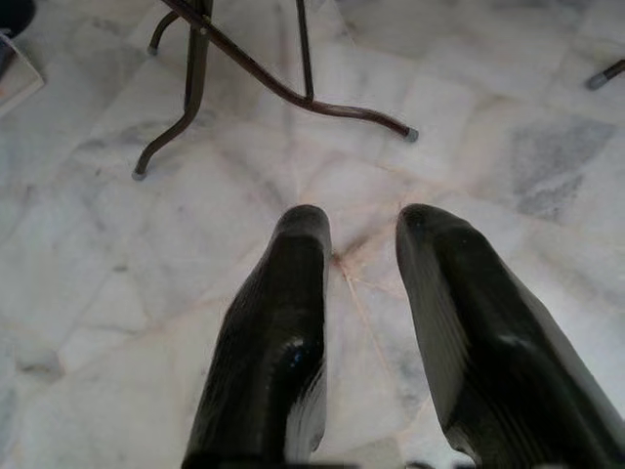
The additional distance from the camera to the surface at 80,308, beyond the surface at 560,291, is 7.0 inches.
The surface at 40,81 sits 46.3 inches from the camera.
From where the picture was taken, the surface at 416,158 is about 33.1 inches away.
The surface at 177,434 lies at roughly 28.5 inches from the camera.
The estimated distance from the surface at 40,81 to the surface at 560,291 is 56.8 inches.
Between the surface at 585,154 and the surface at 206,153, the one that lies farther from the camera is the surface at 206,153.
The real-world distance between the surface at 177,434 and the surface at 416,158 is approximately 28.3 inches.
